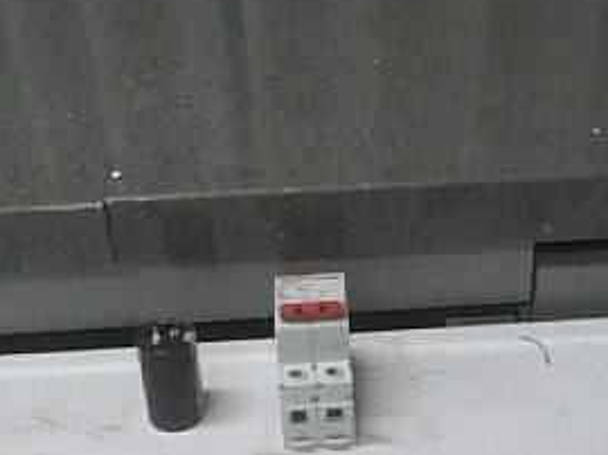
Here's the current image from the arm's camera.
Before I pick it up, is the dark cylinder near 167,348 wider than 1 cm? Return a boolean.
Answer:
true
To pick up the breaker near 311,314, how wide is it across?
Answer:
3.4 cm
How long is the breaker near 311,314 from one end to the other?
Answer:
8.3 cm
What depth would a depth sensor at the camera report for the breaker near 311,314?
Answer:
52.0 cm
